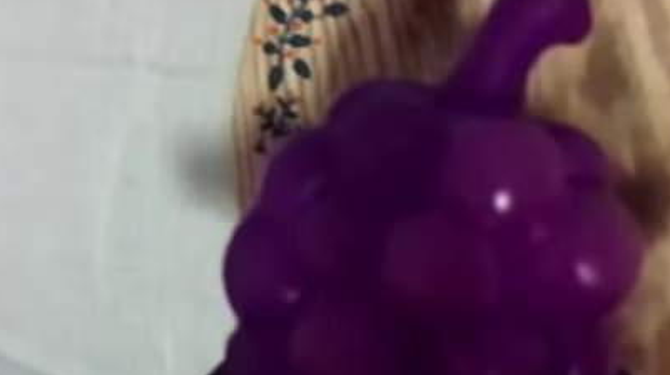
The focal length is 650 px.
camera to the grapes seen at x=436, y=303 distance pls
Tell me briefly.
Its depth is about 8.6 cm.

what's the real distance the grapes seen at x=436, y=303 to the spot at pixel x=624, y=173
Tell me briefly.
Roughly 13.6 cm in a straight line.

Which of the spot at pixel x=104, y=174 and the spot at pixel x=624, y=173 is the camera farther from? Tell me briefly.
The spot at pixel x=104, y=174 is more distant.

From this vantage point, how far off is the spot at pixel x=201, y=298? Tell me briefly.
26.9 cm, roughly.

Report the depth value at the spot at pixel x=146, y=109. Tell me briefly.
It's 25.4 cm away.

Depth-wise, the spot at pixel x=343, y=17 or the spot at pixel x=0, y=14: which comes first? Tell me briefly.
The spot at pixel x=343, y=17.

How far is the spot at pixel x=652, y=96 from me, looking through this camera? Tell me briefly.
The camera is 18.5 cm from the spot at pixel x=652, y=96.

